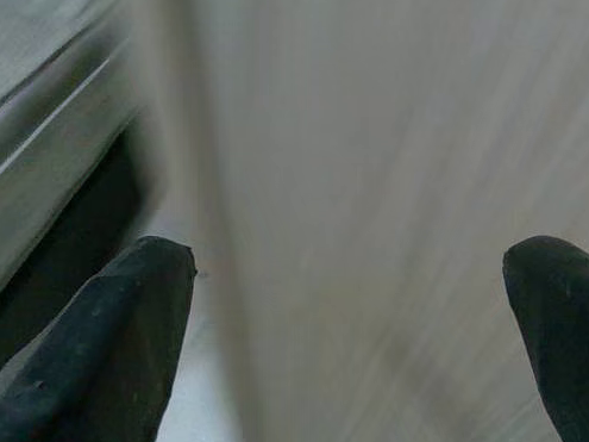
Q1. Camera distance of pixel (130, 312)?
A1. 7.0 cm.

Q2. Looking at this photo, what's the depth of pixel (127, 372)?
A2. 6.9 cm.

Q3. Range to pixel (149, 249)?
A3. 9.0 cm.

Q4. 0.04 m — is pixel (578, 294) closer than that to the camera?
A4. No.

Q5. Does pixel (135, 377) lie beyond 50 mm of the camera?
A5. Yes.

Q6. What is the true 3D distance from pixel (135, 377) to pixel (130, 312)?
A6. 1.0 cm.

